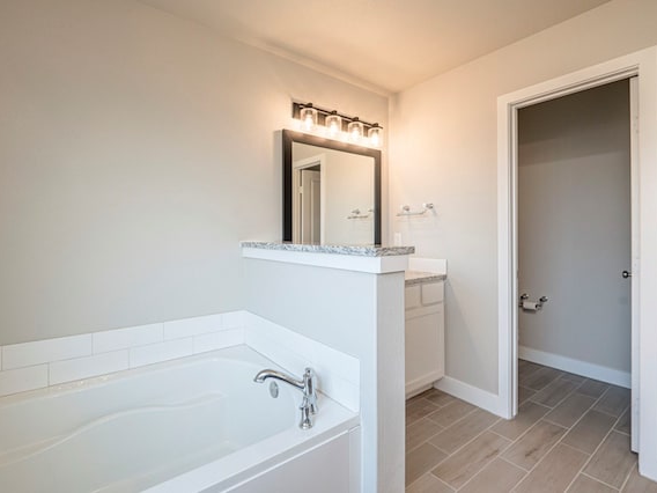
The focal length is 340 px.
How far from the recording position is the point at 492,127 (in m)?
2.38

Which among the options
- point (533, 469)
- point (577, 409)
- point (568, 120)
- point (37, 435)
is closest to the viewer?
point (37, 435)

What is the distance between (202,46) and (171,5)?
9.5 inches

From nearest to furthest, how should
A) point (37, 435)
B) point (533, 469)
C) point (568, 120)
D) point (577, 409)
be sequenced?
point (37, 435) → point (533, 469) → point (577, 409) → point (568, 120)

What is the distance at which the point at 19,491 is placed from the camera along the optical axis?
1.27m

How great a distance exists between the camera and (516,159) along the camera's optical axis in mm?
2316

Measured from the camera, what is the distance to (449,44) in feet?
7.44

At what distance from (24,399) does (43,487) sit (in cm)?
36

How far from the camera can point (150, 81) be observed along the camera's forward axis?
1.79 meters

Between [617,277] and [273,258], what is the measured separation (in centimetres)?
283

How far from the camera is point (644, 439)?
1.79 meters

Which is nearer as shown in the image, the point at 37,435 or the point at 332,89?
the point at 37,435

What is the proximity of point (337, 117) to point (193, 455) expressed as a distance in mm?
2323

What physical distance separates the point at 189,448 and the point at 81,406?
54 centimetres

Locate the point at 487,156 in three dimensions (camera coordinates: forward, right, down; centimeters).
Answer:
(241, 109, -62)

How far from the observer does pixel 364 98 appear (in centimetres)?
284

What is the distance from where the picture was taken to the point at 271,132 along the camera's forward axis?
2276 mm

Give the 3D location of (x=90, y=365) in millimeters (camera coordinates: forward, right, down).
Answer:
(1645, -1191, 593)

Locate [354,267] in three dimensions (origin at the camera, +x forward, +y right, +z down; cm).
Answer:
(135, 10, 8)

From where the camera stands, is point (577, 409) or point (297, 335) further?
point (577, 409)

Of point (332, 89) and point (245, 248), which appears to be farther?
point (332, 89)

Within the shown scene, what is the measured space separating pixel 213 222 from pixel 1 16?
1284 millimetres

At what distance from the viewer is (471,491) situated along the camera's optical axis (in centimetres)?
167
